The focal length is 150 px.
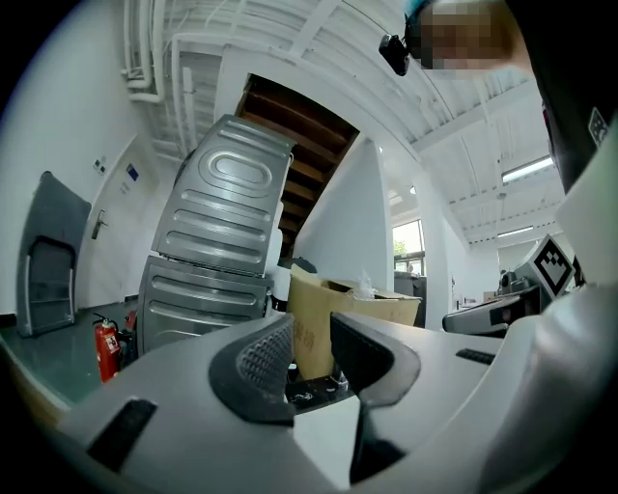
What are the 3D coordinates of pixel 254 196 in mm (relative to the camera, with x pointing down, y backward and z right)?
(-226, -629, -260)

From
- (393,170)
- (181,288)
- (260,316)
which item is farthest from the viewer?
(393,170)

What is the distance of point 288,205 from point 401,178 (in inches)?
73.38

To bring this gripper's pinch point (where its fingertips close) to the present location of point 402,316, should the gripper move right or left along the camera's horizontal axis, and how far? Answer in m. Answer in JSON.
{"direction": "right", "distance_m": 0.414}

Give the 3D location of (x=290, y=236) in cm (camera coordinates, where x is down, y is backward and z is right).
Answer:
(-13.7, -238.8, -34.2)

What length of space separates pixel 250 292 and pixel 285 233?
1.840 m

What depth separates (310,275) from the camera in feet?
3.147

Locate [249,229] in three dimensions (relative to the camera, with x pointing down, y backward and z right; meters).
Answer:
(-0.069, -0.596, -0.263)

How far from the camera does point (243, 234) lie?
57.9cm

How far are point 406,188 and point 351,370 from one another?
9.594 ft

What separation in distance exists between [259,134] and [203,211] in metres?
0.545

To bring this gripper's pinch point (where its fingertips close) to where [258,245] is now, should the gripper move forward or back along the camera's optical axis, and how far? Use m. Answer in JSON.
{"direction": "forward", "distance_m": 0.494}

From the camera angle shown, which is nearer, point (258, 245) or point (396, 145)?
point (258, 245)

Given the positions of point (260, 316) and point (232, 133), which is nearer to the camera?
point (260, 316)

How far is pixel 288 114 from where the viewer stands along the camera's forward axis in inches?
45.79

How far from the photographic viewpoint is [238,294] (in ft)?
1.724

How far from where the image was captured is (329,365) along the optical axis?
17.20 inches

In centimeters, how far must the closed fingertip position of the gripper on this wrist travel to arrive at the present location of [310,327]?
55.2

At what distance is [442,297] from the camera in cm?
115.1

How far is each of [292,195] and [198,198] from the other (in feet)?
4.674

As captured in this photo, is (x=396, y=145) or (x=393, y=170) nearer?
(x=396, y=145)

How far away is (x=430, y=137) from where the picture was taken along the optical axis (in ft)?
4.020

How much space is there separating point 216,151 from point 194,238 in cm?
43.3

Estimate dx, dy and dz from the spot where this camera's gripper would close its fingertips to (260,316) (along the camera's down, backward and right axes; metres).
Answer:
(0.246, -0.441, -0.218)

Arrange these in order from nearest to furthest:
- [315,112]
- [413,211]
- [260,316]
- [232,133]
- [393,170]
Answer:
[260,316], [232,133], [315,112], [393,170], [413,211]

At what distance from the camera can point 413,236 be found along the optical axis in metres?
3.087

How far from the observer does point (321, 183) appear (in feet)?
5.855
